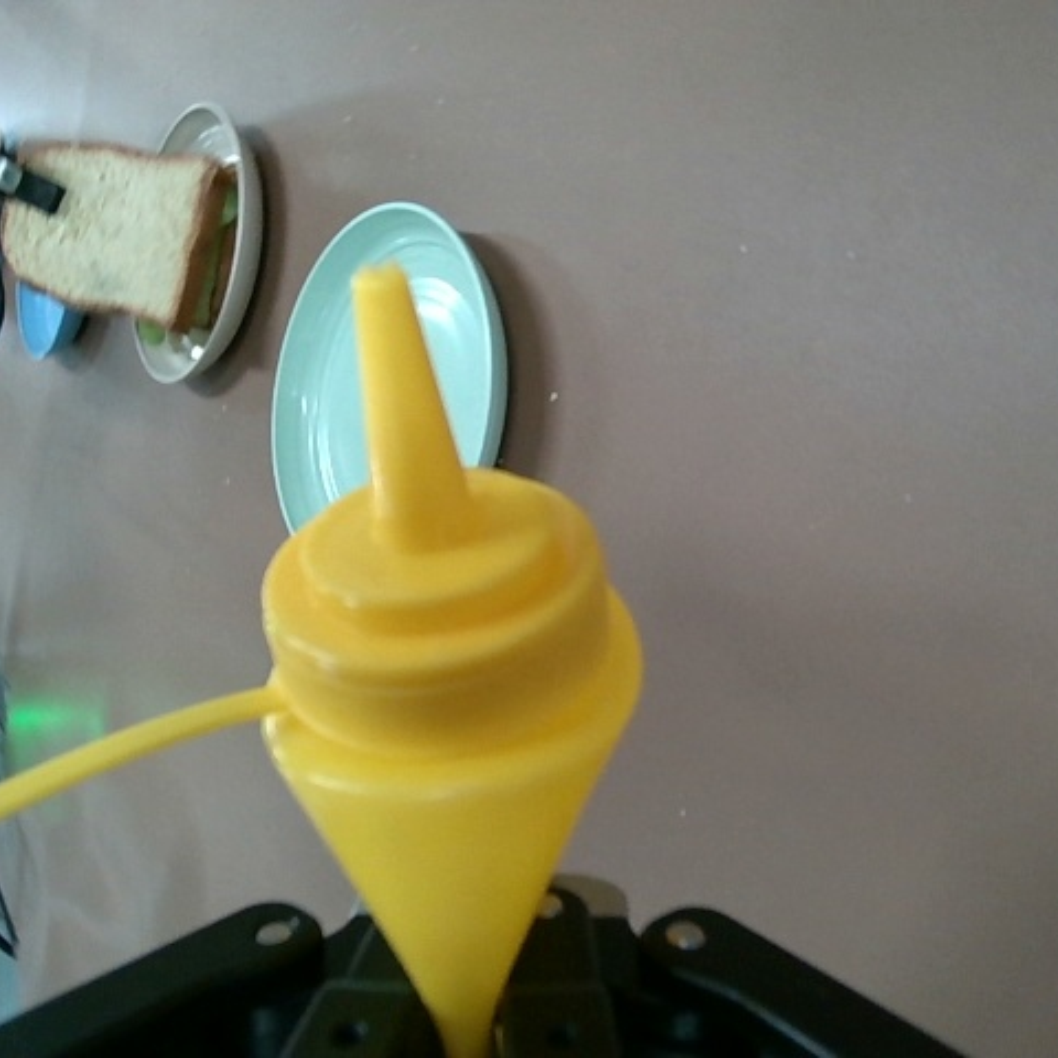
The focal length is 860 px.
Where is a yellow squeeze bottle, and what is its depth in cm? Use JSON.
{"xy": [457, 649], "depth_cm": 9.3}
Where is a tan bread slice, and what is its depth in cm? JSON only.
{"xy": [133, 232], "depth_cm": 59.6}
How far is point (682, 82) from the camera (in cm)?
33.3
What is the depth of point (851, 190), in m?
0.28
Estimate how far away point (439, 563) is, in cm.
9.6
